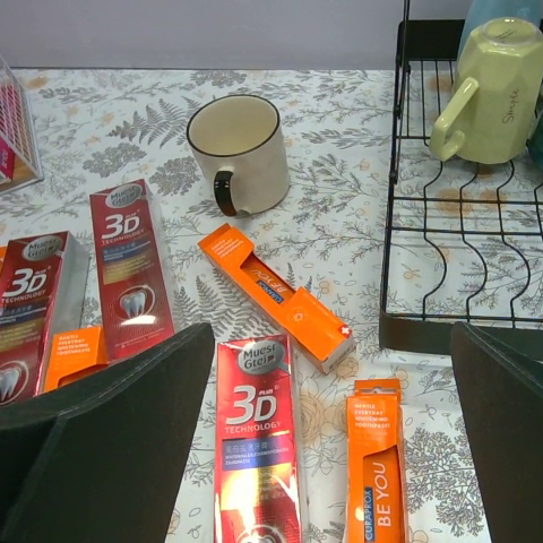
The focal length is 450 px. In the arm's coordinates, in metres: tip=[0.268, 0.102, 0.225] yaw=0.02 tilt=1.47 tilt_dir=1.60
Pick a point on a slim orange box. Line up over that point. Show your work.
Slim orange box: pixel (377, 483)
Where the gripper would land: (353, 457)
Gap right in the image ≈ 0.015 m
Gap up in the image ≈ -0.015 m
Image right, in the arm's axes = (cos(yaw), sin(yaw)) = (cos(0.02), sin(0.02)) = (1.000, 0.020)
Image up, in the arm's axes = (-sin(yaw), cos(yaw)) = (-0.020, 1.000)
Move = gap right × image right + gap up × image up = 0.015 × (1.000, 0.020) + (-0.015) × (-0.020, 1.000) = (0.015, -0.015) m
Goal = tip + move = (0.268, 0.102) + (0.015, -0.015) = (0.283, 0.087) m
Distance to move = √(0.015² + (-0.015)²) = 0.021 m
Lined up to begin with (within 0.02 m)? 0.021 ≥ 0.02, so no
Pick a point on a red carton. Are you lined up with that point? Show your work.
Red carton: pixel (259, 506)
Where the gripper would land: (353, 457)
Gap right in the image ≈ -0.060 m
Gap up in the image ≈ -0.031 m
Image right, in the arm's axes = (cos(yaw), sin(yaw)) = (cos(0.02), sin(0.02)) = (1.000, 0.020)
Image up, in the arm's axes = (-sin(yaw), cos(yaw)) = (-0.020, 1.000)
Move = gap right × image right + gap up × image up = -0.060 × (1.000, 0.020) + (-0.031) × (-0.020, 1.000) = (-0.059, -0.032) m
Goal = tip + move = (0.268, 0.102) + (-0.059, -0.032) = (0.209, 0.070) m
Distance to move = √((-0.059)² + (-0.032)²) = 0.067 m
Lined up (within 0.02 m)? 0.067 ≥ 0.02, so no
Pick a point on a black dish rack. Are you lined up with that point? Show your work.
Black dish rack: pixel (417, 327)
Where the gripper would land: (353, 457)
Gap right in the image ≈ 0.048 m
Gap up in the image ≈ 0.078 m
Image right, in the arm's axes = (cos(yaw), sin(yaw)) = (cos(0.02), sin(0.02)) = (1.000, 0.020)
Image up, in the arm's axes = (-sin(yaw), cos(yaw)) = (-0.020, 1.000)
Move = gap right × image right + gap up × image up = 0.048 × (1.000, 0.020) + 0.078 × (-0.020, 1.000) = (0.046, 0.079) m
Goal = tip + move = (0.268, 0.102) + (0.046, 0.079) = (0.314, 0.181) m
Distance to move = √(0.046² + 0.079²) = 0.091 m
Lined up (within 0.02 m)? 0.091 ≥ 0.02, so no
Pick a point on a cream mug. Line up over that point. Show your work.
Cream mug: pixel (234, 135)
Where the gripper would land: (353, 457)
Gap right in the image ≈ -0.112 m
Gap up in the image ≈ 0.299 m
Image right, in the arm's axes = (cos(yaw), sin(yaw)) = (cos(0.02), sin(0.02)) = (1.000, 0.020)
Image up, in the arm's axes = (-sin(yaw), cos(yaw)) = (-0.020, 1.000)
Move = gap right × image right + gap up × image up = -0.112 × (1.000, 0.020) + 0.299 × (-0.020, 1.000) = (-0.118, 0.297) m
Goal = tip + move = (0.268, 0.102) + (-0.118, 0.297) = (0.150, 0.399) m
Distance to move = √((-0.118)² + 0.297²) = 0.320 m
Lined up to begin with (within 0.02 m)? 0.320 ≥ 0.02, so no
